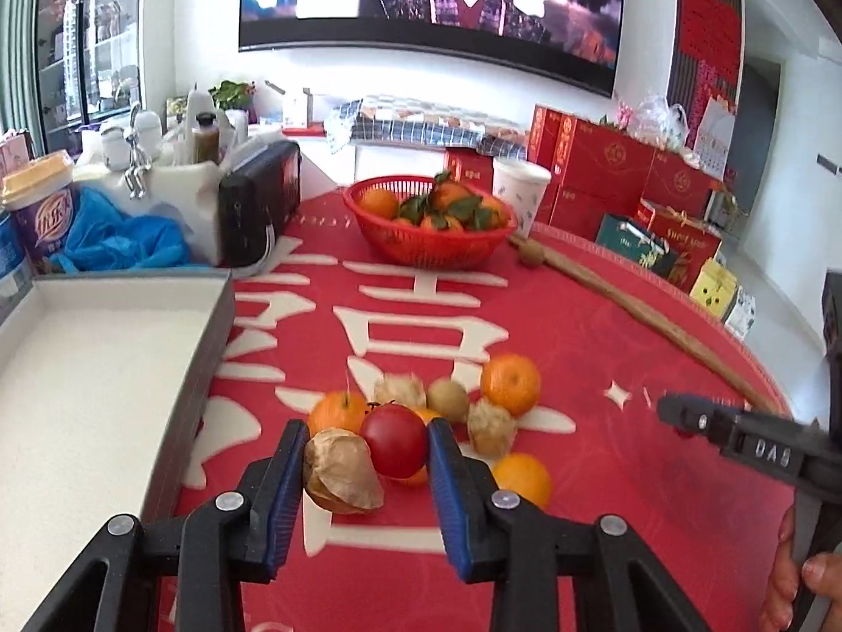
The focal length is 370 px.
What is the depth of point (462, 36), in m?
1.28
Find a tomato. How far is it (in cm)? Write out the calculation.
Position in the image: (394, 449)
Edges: (381, 404), (413, 476)
Size in the image = √((413 - 381)² + (476 - 404)²) = 79 px
True size ≈ 2.6 cm
Depth = focal length · true size / size in the image = 370 · 2.6 / 79 = 12.2 cm
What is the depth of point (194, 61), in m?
1.45
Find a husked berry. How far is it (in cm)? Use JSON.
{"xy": [341, 471], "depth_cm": 10.1}
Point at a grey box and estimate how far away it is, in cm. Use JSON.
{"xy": [70, 407], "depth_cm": 18.4}
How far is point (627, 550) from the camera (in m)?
0.05
